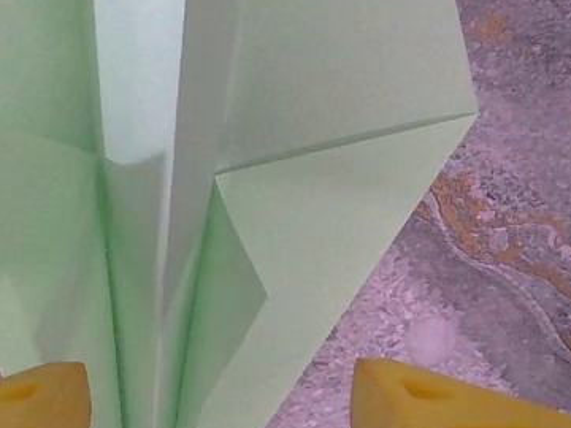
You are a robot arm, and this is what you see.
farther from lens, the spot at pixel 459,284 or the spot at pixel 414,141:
spot at pixel 459,284
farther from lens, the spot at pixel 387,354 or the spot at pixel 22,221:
spot at pixel 387,354
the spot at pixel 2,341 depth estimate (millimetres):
103
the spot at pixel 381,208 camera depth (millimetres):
103
